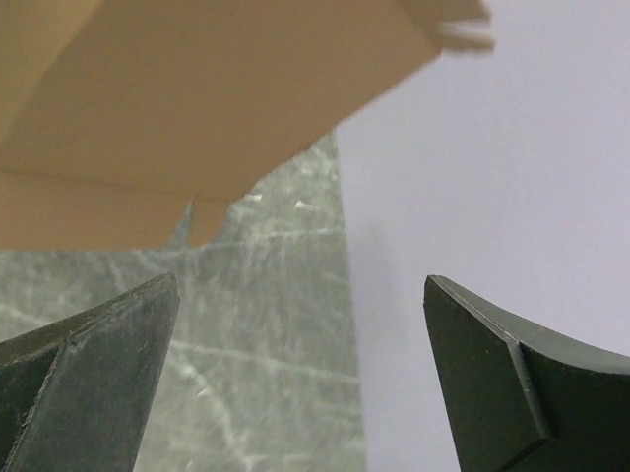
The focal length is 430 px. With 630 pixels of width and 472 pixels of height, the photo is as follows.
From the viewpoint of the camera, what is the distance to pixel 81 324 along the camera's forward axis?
9.9cm

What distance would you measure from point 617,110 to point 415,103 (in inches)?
10.58

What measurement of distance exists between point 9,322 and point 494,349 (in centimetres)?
46.7

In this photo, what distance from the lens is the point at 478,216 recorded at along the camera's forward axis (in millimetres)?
539

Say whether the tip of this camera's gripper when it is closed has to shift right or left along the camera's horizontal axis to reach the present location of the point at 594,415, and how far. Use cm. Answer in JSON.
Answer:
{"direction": "right", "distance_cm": 4.4}

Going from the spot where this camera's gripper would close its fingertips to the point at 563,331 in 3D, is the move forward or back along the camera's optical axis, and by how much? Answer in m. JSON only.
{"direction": "forward", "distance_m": 0.296}

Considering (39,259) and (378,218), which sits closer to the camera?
(39,259)

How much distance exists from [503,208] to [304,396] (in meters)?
0.36

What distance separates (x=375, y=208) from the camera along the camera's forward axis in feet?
2.22

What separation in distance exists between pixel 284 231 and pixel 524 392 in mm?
570

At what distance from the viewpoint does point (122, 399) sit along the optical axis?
0.357 ft

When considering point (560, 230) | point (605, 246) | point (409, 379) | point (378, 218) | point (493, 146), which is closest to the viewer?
point (605, 246)

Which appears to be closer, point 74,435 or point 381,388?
point 74,435

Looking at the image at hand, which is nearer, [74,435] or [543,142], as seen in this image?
[74,435]

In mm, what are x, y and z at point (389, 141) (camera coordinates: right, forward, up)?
(117, 669, 149)

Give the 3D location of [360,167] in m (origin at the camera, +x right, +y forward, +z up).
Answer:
(0.076, 0.712, 0.114)

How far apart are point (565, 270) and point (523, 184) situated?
111 millimetres

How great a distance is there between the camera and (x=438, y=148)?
59.7cm

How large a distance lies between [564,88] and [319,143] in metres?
0.38

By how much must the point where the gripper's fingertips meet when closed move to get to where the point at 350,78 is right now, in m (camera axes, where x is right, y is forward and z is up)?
(0.033, 0.178, 0.140)

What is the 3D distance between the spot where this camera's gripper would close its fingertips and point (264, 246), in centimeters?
46.8

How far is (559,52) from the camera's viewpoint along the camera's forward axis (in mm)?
484

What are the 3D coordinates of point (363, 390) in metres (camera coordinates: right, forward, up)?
(0.075, 0.657, -0.238)

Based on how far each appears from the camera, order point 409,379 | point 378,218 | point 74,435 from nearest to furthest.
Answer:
point 74,435 < point 409,379 < point 378,218

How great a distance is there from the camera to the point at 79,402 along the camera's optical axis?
3.52 inches

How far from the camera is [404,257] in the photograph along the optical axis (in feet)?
2.05

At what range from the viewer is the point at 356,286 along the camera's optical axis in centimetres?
69.0
